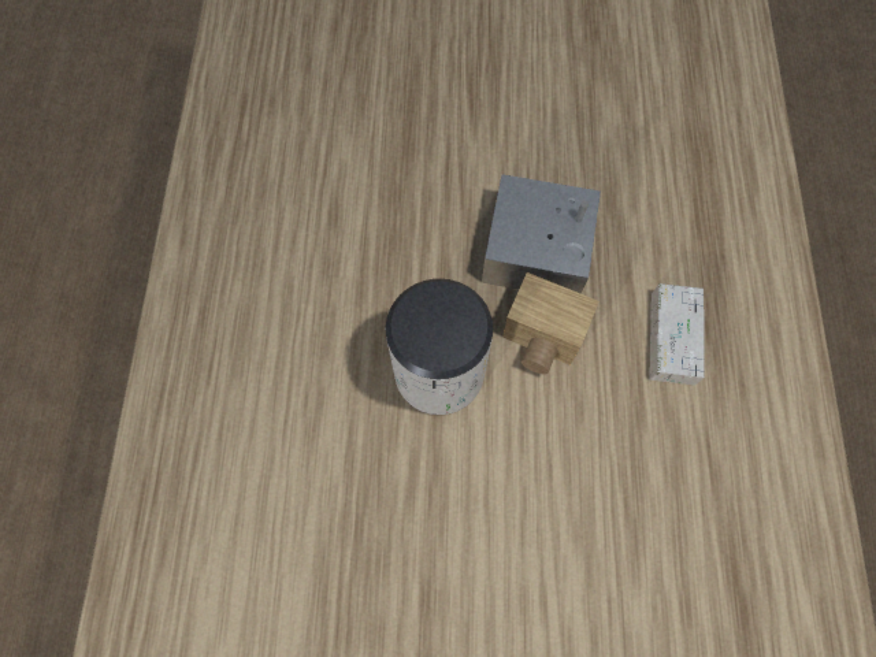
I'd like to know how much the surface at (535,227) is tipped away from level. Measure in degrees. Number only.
0
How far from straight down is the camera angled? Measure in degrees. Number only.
21
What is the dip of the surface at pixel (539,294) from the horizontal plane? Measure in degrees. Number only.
0
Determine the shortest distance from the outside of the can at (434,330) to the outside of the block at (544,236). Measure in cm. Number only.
5
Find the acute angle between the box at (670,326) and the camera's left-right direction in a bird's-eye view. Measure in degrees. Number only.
83
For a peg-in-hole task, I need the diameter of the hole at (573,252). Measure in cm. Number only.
2
